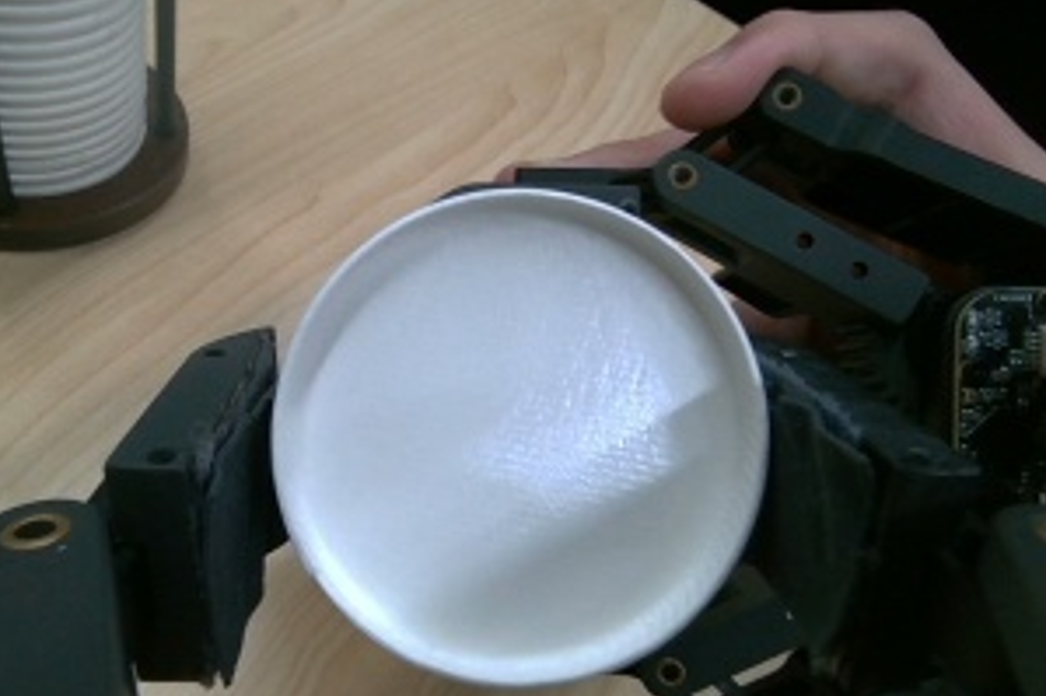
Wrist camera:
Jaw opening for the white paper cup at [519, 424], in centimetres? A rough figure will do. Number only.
5
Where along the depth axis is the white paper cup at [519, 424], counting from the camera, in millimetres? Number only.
87
